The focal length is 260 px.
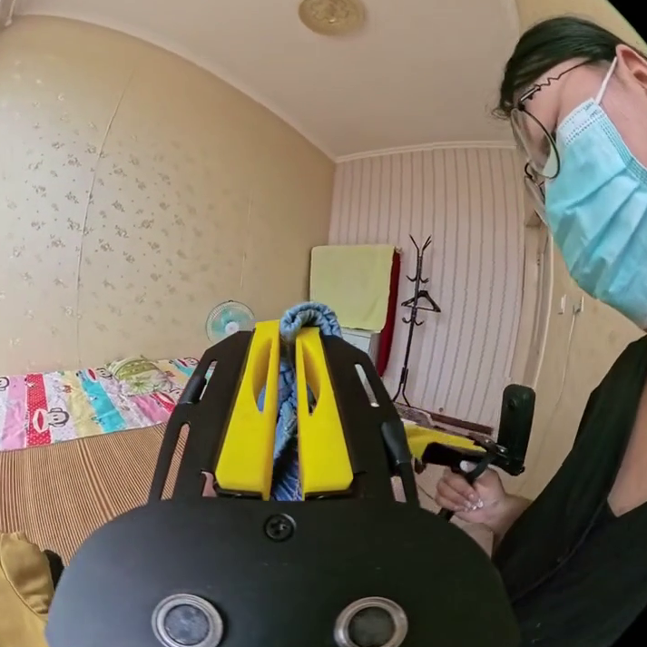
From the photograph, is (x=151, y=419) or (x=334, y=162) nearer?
(x=151, y=419)

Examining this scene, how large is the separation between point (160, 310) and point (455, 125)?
3.954 meters

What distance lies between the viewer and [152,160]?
1549 millimetres

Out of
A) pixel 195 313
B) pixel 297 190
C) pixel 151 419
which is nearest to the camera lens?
pixel 151 419

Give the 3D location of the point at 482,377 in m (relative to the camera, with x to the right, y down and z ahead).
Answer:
(1.962, 0.633, 2.792)

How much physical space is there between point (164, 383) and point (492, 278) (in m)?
3.470

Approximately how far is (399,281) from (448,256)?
70.2cm

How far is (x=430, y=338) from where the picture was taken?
3.096 metres

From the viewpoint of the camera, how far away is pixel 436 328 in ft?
9.986

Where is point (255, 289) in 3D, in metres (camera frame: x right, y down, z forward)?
(-0.764, -0.383, 2.800)

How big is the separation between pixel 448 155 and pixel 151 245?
12.200 feet

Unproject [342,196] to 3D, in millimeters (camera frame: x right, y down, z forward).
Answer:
(323, -1920, 3630)

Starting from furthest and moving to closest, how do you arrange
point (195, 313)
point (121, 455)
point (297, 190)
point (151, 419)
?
1. point (297, 190)
2. point (195, 313)
3. point (151, 419)
4. point (121, 455)

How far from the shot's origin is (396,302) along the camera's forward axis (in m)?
3.219

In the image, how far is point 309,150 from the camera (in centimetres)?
310.3

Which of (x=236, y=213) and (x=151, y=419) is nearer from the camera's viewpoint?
(x=151, y=419)

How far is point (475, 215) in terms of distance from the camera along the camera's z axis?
2736 millimetres

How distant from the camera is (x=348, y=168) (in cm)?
356.9

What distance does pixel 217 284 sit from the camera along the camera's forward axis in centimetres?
236.4

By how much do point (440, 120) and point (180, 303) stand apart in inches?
142.58

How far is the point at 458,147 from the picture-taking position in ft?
9.145

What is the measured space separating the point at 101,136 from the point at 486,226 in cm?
395.6

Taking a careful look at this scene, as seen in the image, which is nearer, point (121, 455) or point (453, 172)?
point (121, 455)
